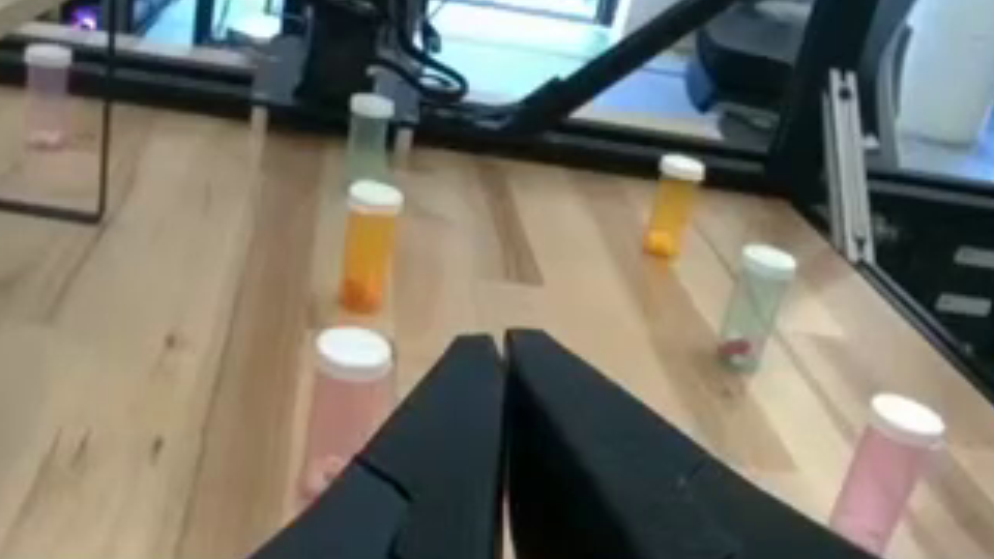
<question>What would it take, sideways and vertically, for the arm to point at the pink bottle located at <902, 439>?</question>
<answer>Right 171 mm, down 152 mm.</answer>
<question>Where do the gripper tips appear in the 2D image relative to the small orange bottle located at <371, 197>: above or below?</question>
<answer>Below.</answer>
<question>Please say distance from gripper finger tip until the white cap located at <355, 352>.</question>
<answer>Approximately 241 mm.</answer>
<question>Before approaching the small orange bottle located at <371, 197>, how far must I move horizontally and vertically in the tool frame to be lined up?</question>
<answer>Left 28 mm, down 110 mm.</answer>
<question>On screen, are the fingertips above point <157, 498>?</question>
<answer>Yes.</answer>
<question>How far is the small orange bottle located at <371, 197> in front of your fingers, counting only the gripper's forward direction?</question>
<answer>Approximately 365 mm.</answer>
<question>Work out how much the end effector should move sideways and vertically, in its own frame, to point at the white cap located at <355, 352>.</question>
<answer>Left 28 mm, down 112 mm.</answer>
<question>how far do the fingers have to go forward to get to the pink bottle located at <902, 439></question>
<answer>Approximately 219 mm.</answer>
